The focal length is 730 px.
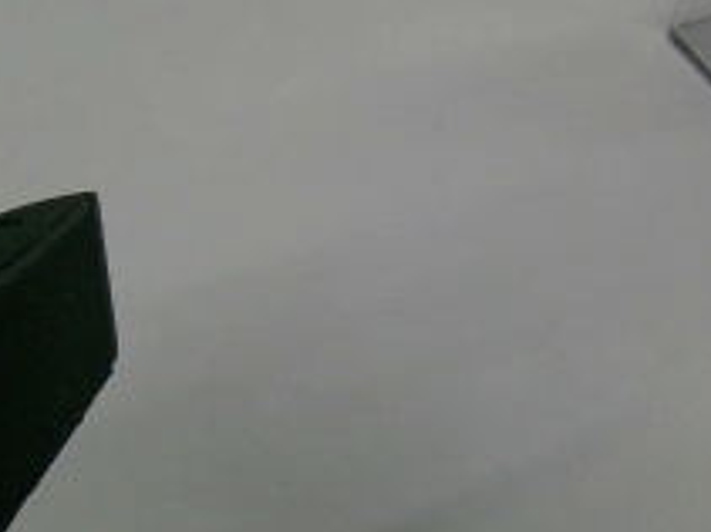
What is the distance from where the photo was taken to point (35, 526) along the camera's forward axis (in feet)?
0.483

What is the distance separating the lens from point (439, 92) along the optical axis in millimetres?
214

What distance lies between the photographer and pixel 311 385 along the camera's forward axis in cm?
16.4

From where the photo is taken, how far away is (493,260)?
0.602ft

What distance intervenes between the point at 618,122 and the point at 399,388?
0.109 metres

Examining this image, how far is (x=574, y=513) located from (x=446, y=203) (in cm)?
8.2

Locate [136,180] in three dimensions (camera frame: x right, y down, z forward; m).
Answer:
(-0.055, -0.022, 0.191)

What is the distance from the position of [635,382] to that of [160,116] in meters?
0.141

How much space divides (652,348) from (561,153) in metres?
0.062

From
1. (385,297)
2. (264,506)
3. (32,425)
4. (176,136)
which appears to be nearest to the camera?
(32,425)

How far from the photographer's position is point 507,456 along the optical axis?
0.516ft

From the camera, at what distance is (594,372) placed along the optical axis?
0.552 feet

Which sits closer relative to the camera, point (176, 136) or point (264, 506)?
point (264, 506)

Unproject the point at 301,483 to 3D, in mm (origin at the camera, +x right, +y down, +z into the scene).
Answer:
(-10, 44, 153)

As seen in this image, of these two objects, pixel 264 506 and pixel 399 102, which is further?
pixel 399 102

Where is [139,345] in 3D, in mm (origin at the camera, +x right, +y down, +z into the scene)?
(-47, 17, 168)

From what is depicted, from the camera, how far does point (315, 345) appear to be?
16.9cm

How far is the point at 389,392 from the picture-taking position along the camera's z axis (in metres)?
0.164

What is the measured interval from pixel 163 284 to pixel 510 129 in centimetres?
10.4

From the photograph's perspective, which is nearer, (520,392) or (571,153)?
(520,392)

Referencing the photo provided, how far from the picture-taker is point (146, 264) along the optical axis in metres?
0.178

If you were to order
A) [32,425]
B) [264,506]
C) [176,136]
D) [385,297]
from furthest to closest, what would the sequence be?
[176,136] > [385,297] > [264,506] > [32,425]

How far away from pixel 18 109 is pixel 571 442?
0.165 meters
